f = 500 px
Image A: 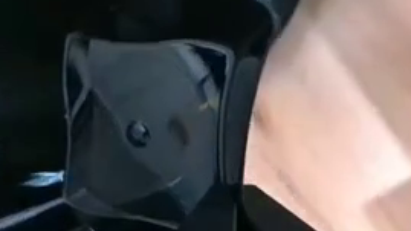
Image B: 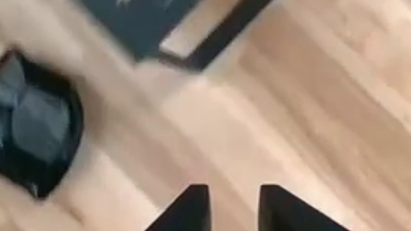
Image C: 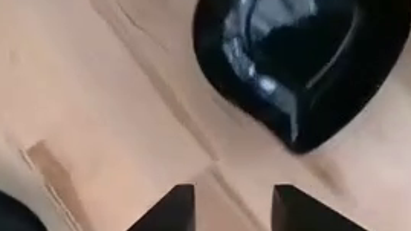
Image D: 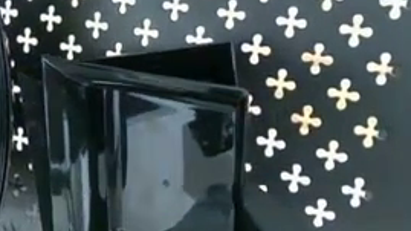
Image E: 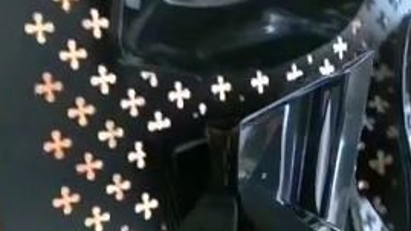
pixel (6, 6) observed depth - 12.7 centimetres.
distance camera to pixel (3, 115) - 12.8 centimetres.
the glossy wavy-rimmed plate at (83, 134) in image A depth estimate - 12.8 centimetres.
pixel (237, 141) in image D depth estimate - 11.8 centimetres.
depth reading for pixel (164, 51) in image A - 12.1 centimetres.
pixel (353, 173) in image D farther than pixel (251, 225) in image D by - 4.1 centimetres.
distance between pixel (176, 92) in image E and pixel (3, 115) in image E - 5.2 centimetres.
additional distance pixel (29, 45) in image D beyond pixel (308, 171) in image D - 2.2 centimetres.
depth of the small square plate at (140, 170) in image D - 13.2 centimetres.
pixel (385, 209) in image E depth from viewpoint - 19.6 centimetres.
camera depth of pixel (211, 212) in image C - 25.2 centimetres.
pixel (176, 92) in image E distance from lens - 15.5 centimetres.
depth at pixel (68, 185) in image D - 13.4 centimetres.
